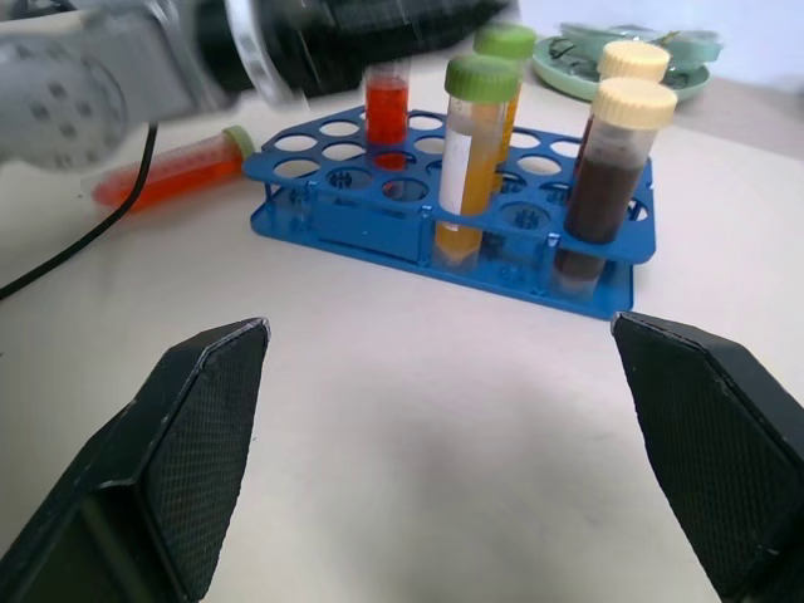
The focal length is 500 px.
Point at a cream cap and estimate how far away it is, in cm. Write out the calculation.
Pixel: (630, 103)
Edge pixels: (595, 94), (672, 113)
Span in the image = √((672 − 595)² + (113 − 94)²) = 79 px
Real span ≈ 3.3 cm
Depth = focal length × real span ÷ span in the image = 500 × 3.3 ÷ 79 = 20.9 cm
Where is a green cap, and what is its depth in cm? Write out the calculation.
Pixel: (479, 78)
Edge pixels: (446, 75), (518, 84)
Span in the image = √((518 − 446)² + (84 − 75)²) = 73 px
Real span ≈ 3.3 cm
Depth = focal length × real span ÷ span in the image = 500 × 3.3 ÷ 73 = 22.6 cm
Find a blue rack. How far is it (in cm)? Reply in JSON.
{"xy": [333, 201], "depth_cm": 28.6}
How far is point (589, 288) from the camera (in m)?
0.273
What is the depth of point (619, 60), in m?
0.251
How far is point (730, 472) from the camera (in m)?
0.066
